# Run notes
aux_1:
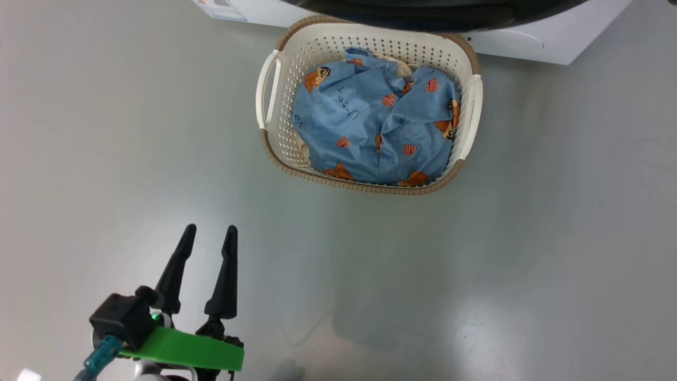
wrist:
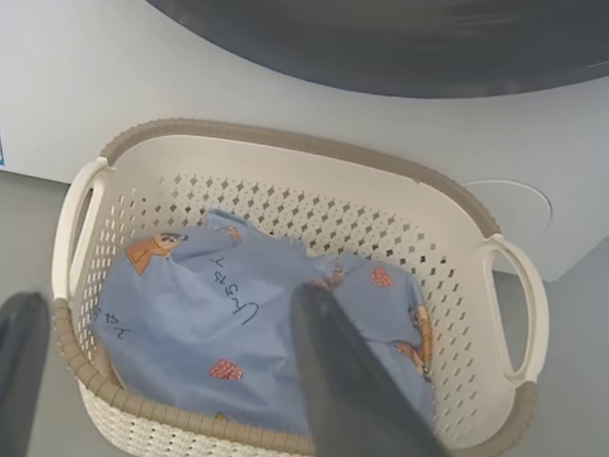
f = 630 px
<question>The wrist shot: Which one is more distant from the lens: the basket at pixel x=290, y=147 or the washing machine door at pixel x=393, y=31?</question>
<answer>the basket</answer>
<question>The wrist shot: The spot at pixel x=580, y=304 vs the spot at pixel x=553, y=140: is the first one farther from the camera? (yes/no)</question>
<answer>yes</answer>
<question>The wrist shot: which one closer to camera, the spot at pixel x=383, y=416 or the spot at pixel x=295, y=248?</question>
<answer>the spot at pixel x=383, y=416</answer>
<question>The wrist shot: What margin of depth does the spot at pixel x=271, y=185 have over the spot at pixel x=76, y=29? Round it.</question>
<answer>10 centimeters</answer>
